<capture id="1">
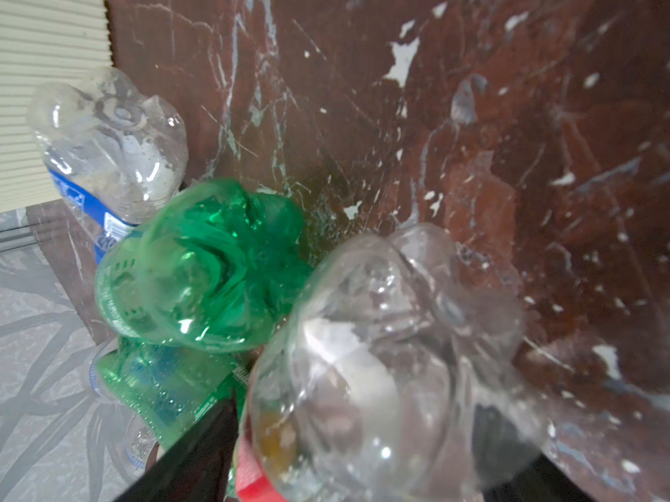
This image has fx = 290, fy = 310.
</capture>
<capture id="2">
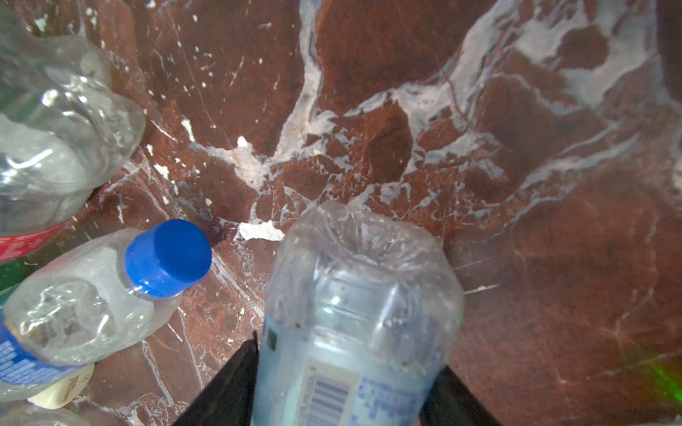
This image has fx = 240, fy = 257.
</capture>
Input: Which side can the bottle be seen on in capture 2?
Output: left
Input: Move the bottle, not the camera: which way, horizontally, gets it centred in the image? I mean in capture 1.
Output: right
